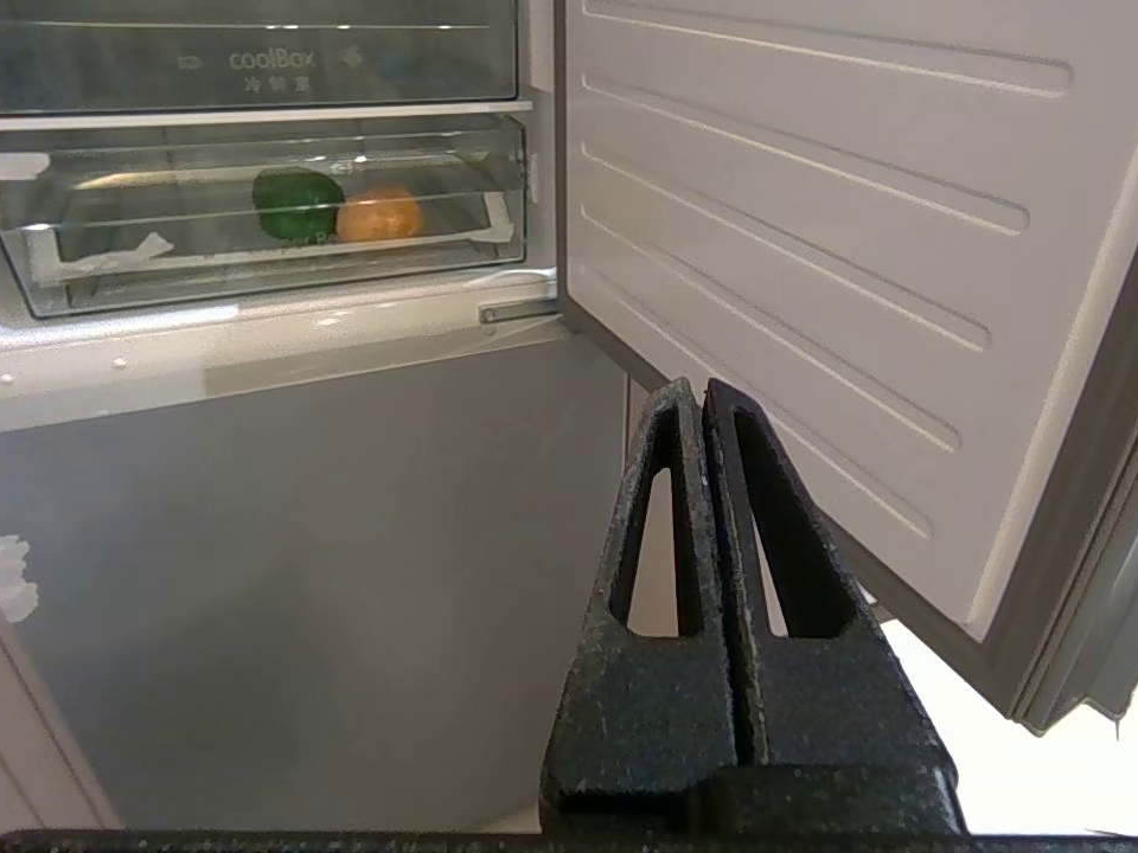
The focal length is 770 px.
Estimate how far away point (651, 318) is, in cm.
60.3
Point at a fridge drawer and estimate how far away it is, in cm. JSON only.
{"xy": [39, 55], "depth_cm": 57.1}
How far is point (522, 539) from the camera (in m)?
0.869
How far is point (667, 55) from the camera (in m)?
0.506
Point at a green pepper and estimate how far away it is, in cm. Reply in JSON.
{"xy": [296, 197], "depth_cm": 71.2}
